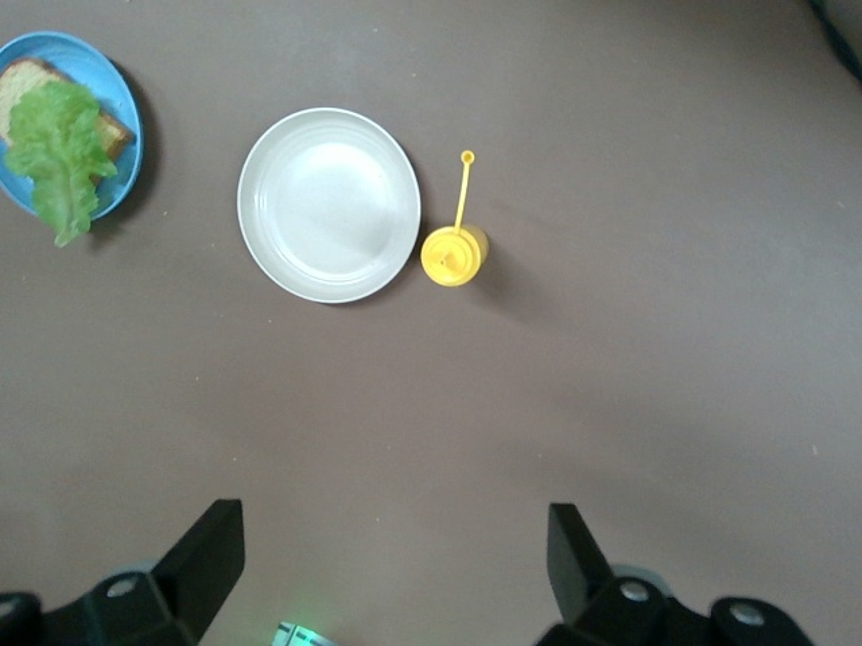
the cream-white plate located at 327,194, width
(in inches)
about 7.7in
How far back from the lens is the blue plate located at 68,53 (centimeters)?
about 55.6cm
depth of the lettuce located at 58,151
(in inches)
about 21.8in
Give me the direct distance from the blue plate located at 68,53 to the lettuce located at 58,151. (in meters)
about 0.107m
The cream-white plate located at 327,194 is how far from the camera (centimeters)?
about 55.5cm
